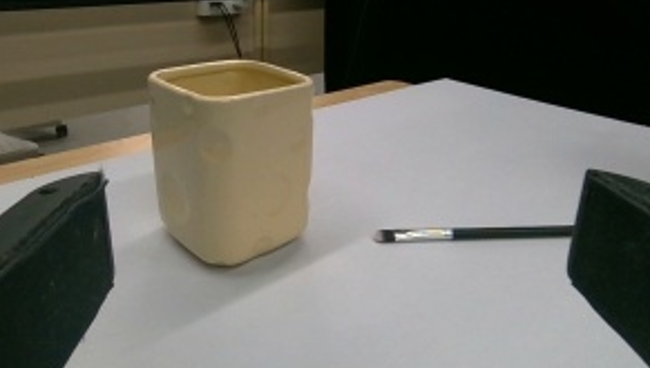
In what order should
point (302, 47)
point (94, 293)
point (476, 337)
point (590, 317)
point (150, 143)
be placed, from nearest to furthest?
point (94, 293) < point (476, 337) < point (590, 317) < point (150, 143) < point (302, 47)

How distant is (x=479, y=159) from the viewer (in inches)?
18.95

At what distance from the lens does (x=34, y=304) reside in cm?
6.6

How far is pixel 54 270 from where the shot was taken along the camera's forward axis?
0.235 feet

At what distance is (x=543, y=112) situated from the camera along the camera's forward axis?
63.3cm

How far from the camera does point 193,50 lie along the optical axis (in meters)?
1.603

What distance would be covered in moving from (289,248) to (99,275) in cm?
24.1

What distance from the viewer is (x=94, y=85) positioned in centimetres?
142.6

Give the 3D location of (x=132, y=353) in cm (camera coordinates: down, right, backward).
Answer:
(8.3, -9.4, -23.4)

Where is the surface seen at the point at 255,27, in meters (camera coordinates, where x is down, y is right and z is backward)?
(-0.573, -0.255, -1.736)

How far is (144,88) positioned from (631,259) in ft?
5.346

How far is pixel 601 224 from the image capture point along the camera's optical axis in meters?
0.088

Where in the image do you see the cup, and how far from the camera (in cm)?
(231, 161), 26.4 cm

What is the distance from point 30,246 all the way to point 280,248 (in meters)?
0.261

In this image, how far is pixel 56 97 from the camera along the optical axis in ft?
4.478

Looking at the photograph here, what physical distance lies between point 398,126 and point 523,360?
1.143 feet

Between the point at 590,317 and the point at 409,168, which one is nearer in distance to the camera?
the point at 590,317

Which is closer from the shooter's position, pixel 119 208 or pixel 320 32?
pixel 119 208
